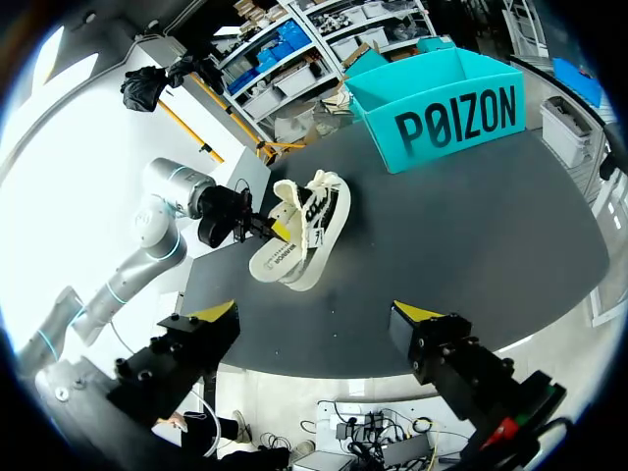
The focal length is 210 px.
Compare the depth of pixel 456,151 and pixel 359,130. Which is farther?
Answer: Pixel 359,130
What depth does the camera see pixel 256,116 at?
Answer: Approx. 82.2 inches
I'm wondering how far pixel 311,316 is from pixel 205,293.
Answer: Approx. 16.0 inches
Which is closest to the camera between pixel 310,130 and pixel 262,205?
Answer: Pixel 262,205
